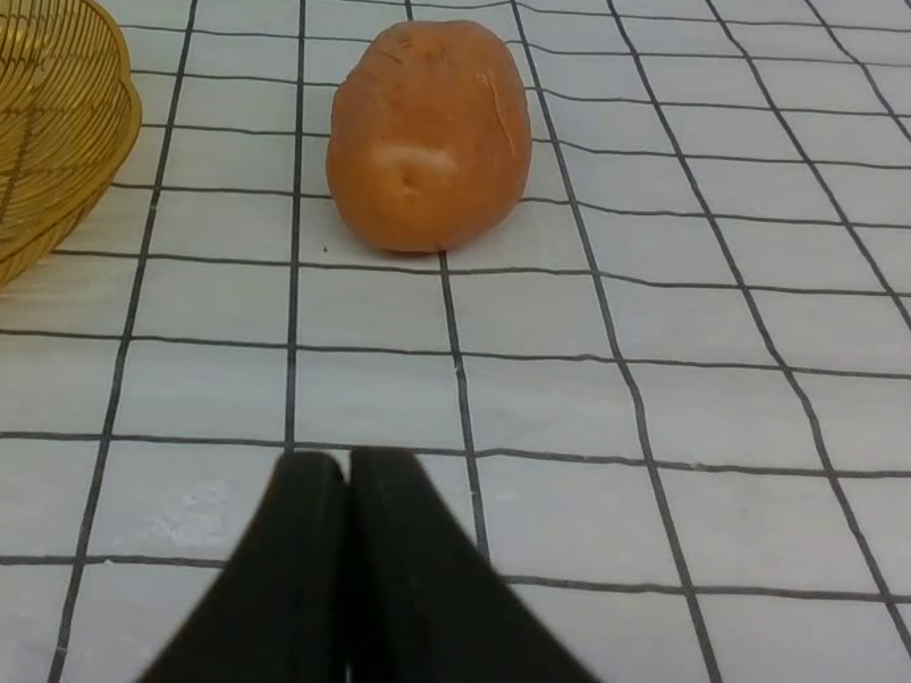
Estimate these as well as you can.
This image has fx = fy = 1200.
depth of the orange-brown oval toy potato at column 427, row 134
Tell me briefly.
The orange-brown oval toy potato at column 427, row 134 is at a depth of 352 mm.
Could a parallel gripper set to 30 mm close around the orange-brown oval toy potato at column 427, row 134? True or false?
false
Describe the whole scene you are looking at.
A white surface marked with a grid of black lines fills the view. A smooth, rounded orange-brown object that looks like a toy potato sits near the top, and part of a yellow woven basket shows at the upper left. My dark gripper fingers reach in from the bottom, close together.
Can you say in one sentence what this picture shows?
It shows my dark gripper over a white surface with black grid lines, with an orange-brown potato-like object and a partly visible yellow basket ahead.
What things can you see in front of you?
I can see an orange-brown potato-like object, part of a yellow woven basket, and a white surface with a black grid, plus my dark gripper fingers.
